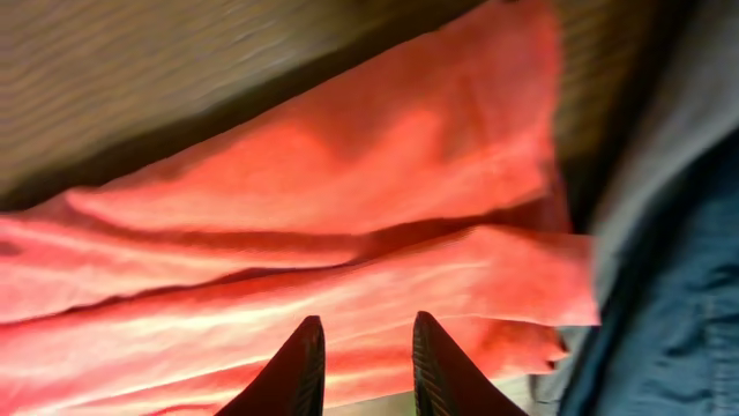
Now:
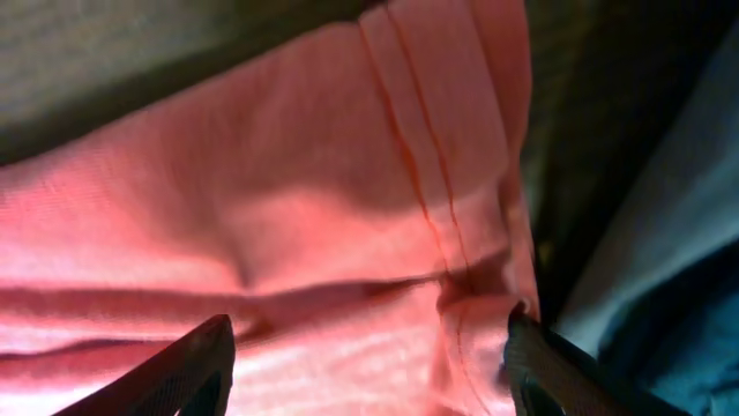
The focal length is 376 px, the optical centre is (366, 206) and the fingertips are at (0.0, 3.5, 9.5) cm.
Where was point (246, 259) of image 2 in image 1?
[358, 200]
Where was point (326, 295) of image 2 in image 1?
[410, 233]
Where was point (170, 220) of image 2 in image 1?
[310, 171]
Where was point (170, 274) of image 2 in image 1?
[298, 218]
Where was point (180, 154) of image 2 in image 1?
[323, 125]
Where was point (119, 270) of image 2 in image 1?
[267, 216]
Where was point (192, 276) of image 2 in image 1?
[313, 219]
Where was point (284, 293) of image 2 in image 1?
[379, 231]
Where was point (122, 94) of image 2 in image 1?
[274, 87]
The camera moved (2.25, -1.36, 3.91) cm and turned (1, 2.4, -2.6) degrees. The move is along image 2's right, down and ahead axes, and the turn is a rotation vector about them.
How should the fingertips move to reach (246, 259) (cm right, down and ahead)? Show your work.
In image 1: (358, 200)
Lens distortion: small
Corrected for the turn = (358, 200) rotated by (-1, -2.4, 2.6) degrees = (342, 206)
Shift in x = 342 − 246 = 96 px
Pixels from centre = 342 − 366 = -24 px
Depth = (focal length × move right − pixels from centre × move ahead) / shift = (376 × 2.25 − (-24) × 3.91) / 96 = (846 − (-93.84)) / 96 = 939.84 / 96 = 9.8 cm
Right of the camera = (x − centre x) × depth / focal length = (246 − 366) × 9.8 / 376 = -3.1 cm
Down from the camera = (y − centre y) × depth / focal length = (259 − 206) × 9.8 / 376 = 1.4 cm
Offset = (right, down, depth) − fingertips = (-3.1, 1.4, 9.8) − (0.0, 3.5, 9.5) = (-3.1, -2.1, 0.3) cm
Would closing now pinch that exact spot? maybe
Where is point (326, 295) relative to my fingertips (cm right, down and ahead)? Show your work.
In image 1: (410, 233)
Lens distortion: small
Corrected for the turn = (410, 233) rotated by (-1, -2.4, 2.6) degrees = (393, 241)
Shift in x = 393 − 326 = 67 px
Pixels from centre = 393 − 366 = 27 px
Depth = (focal length × move right − pixels from centre × move ahead) / shift = (376 × 2.25 − 27 × 3.91) / 67 = (846 − 105.57) / 67 = 740.43 / 67 = 11.1 cm
Right of the camera = (x − centre x) × depth / focal length = (326 − 366) × 11.1 / 376 = -1.2 cm
Down from the camera = (y − centre y) × depth / focal length = (295 − 206) × 11.1 / 376 = 2.6 cm
Offset = (right, down, depth) − fingertips = (-1.2, 2.6, 11.1) − (0.0, 3.5, 9.5) = (-1.2, -0.9, 1.6) cm
Would closing now pinch that exact spot? no
